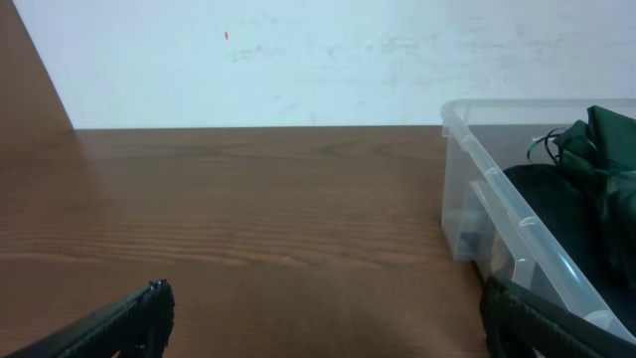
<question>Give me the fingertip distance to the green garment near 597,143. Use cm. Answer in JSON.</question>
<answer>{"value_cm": 25.2}</answer>
